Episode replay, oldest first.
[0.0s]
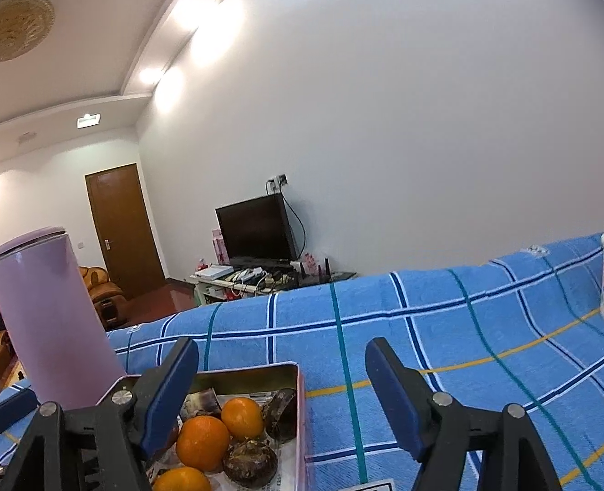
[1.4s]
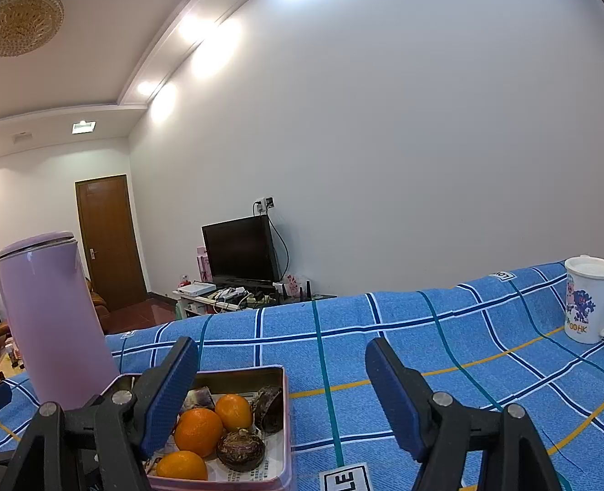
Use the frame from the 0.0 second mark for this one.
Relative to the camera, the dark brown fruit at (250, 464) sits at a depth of 6 inches.
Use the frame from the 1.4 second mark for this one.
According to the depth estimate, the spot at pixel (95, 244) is 131 inches from the camera.
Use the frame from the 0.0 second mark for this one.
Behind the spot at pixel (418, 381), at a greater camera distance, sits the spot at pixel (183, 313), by 11 inches.
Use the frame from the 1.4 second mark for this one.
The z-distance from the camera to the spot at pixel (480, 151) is 40 inches.
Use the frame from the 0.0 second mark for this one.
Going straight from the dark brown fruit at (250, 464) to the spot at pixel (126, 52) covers 136 inches.
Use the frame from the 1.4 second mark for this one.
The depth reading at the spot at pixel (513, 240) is 38 inches.
